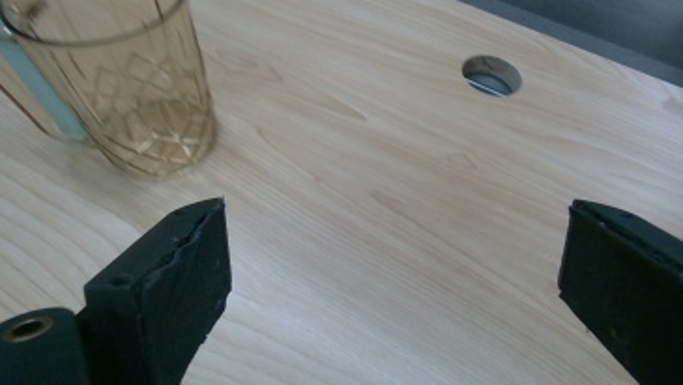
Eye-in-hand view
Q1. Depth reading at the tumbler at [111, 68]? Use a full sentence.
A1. The z-distance from the camera to the tumbler at [111, 68] is 18.0 centimetres.

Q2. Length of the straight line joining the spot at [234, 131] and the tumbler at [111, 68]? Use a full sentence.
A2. The real-world distance between the spot at [234, 131] and the tumbler at [111, 68] is approximately 10.4 centimetres.

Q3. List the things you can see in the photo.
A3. An amber see-through cup stands on a light wooden table with a round hole in it, and two black gripper fingers show at the edges.

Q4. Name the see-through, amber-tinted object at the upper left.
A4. It is a clear, amber-tinted cup.

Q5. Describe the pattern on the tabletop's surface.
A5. Light wood grain

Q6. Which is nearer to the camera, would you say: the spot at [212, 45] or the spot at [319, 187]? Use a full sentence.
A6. Looking at the spot at [212, 45] and the spot at [319, 187], what sits nearer the lens is the spot at [319, 187].

